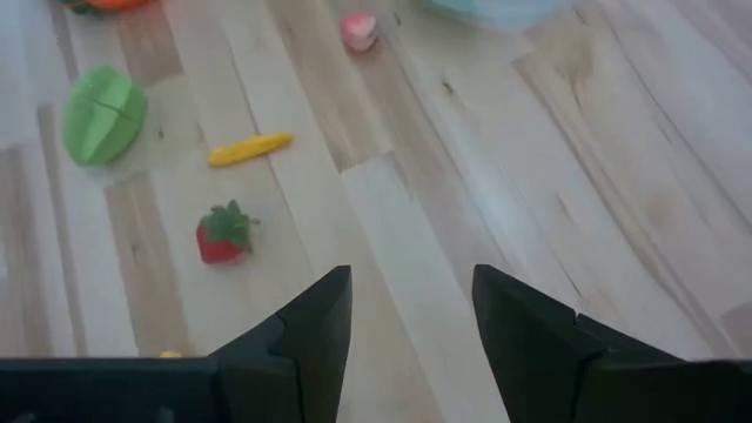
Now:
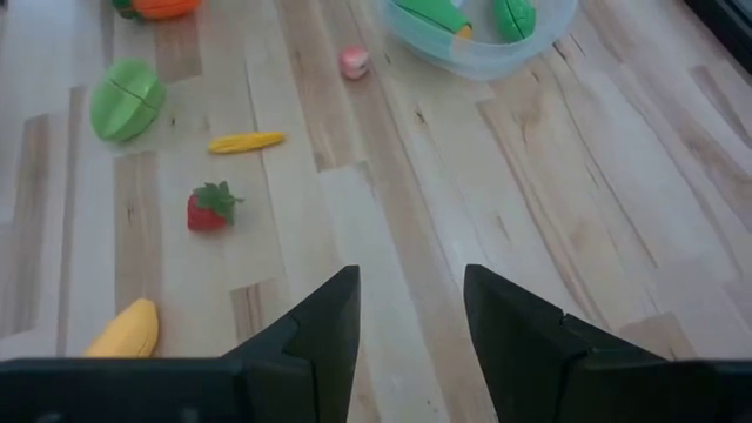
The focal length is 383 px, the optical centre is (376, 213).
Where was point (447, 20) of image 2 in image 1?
out of view
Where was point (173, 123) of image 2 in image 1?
[161, 136]
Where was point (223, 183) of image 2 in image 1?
[232, 203]
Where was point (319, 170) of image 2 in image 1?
[339, 170]
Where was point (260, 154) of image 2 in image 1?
[267, 160]
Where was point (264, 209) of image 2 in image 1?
[285, 225]
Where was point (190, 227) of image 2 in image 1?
[205, 260]
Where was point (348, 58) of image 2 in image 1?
[352, 27]
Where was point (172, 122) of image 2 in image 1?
[159, 134]
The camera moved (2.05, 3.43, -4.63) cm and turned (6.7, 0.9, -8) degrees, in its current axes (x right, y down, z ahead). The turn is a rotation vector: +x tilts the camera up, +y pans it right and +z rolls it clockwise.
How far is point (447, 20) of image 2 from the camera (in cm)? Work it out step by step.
In image 1: out of view, so can't triangulate
Depth ≈ 32.8 cm
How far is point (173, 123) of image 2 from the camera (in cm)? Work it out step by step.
In image 1: (161, 136)
Lens distortion: small
Without the rotation = (161, 136) rotated by (-6.7, -0.9, 8) degrees = (167, 152)
Disparity in y = 152 - 123 = 29 px
Pixels from centre = 152 - 213 = -61 px
Depth = (focal length · move down - pixels from centre · move ahead) / disparity = (383 · 3.43 - (-61) · (-4.63)) / 29 = (1313.69 - 282.43) / 29 = 1031.26 / 29 = 35.6 cm
